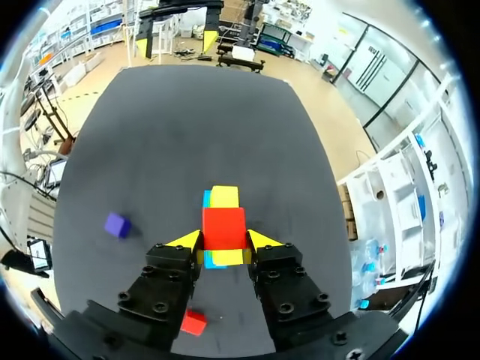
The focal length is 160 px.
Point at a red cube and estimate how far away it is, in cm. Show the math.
Location: (223, 225)
Opposite edges: (202, 229), (245, 229)
Span in the image = 245 − 202 = 43 px
Actual span ≈ 3.1 cm
Distance from the camera = focal length × actual span / span in the image = 160 × 3.1 / 43 = 11.5 cm
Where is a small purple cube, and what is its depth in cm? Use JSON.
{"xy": [117, 225], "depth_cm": 18.3}
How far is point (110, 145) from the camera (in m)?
0.27
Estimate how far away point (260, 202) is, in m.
0.29
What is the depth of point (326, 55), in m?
3.02
